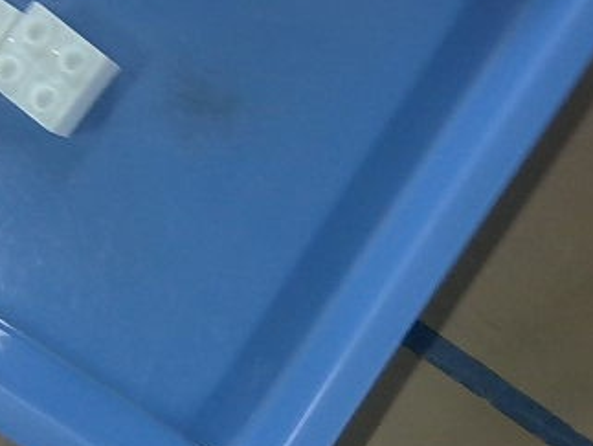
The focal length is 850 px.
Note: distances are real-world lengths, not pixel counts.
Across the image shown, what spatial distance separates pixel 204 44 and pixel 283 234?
7.3cm

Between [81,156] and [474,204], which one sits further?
[81,156]

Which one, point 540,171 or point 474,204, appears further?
point 540,171

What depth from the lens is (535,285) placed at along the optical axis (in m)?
0.30

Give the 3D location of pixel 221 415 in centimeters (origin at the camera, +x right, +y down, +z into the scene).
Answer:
(-2.7, 7.0, 30.7)

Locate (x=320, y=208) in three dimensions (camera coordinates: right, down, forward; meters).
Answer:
(0.008, -0.005, 0.306)

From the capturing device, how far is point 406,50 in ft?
1.00

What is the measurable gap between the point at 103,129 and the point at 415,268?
0.405 feet

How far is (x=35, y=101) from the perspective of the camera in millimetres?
288

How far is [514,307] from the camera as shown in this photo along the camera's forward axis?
303mm

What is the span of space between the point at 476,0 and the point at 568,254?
0.09m

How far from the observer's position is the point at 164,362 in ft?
1.01

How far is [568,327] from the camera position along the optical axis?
30.3cm

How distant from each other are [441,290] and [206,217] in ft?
0.29

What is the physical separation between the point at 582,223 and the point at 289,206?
0.335 ft

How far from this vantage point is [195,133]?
307 millimetres

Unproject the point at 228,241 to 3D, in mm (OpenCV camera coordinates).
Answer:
(-25, 7, 307)

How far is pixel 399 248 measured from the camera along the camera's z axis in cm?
28.3

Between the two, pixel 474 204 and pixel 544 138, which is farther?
pixel 544 138

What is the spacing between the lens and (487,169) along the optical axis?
0.894ft

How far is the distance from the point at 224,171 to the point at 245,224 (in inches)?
0.80
